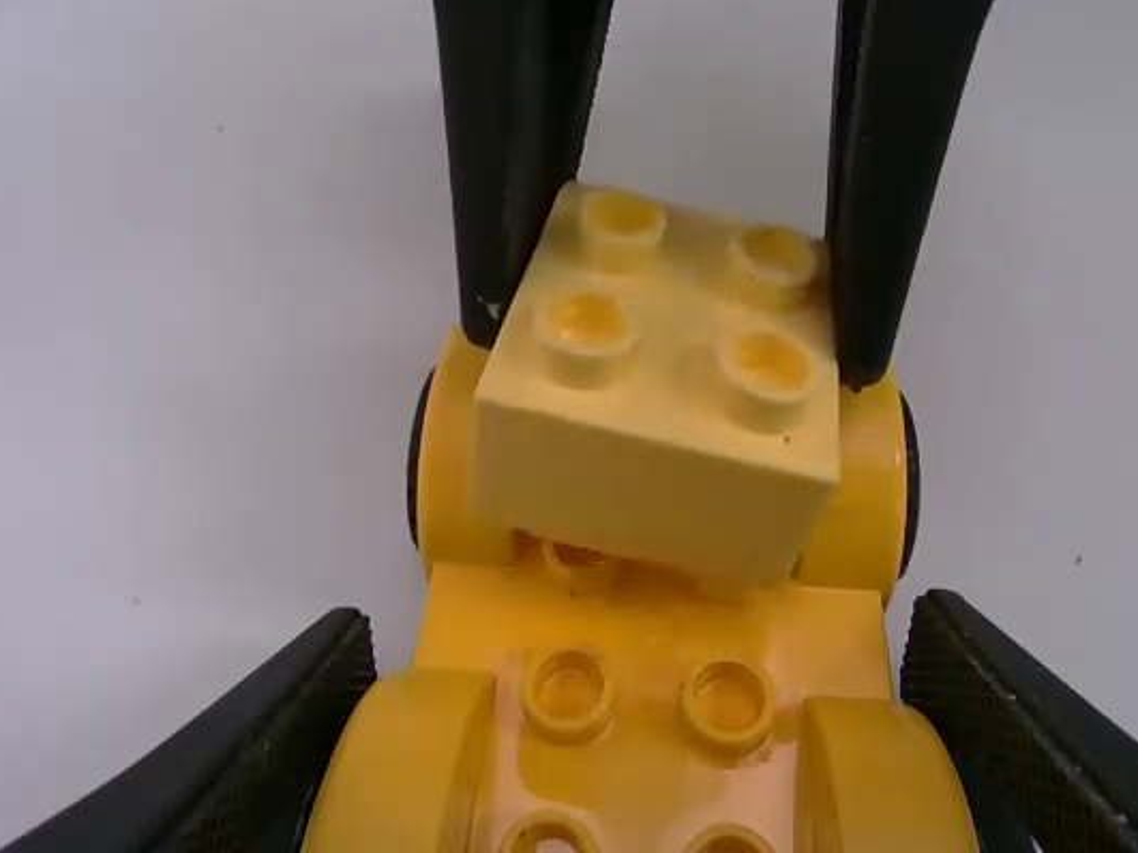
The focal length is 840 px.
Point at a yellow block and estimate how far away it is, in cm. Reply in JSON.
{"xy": [659, 386], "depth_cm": 7.7}
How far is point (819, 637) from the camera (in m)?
0.091
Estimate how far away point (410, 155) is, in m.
0.182
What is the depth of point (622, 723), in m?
0.085
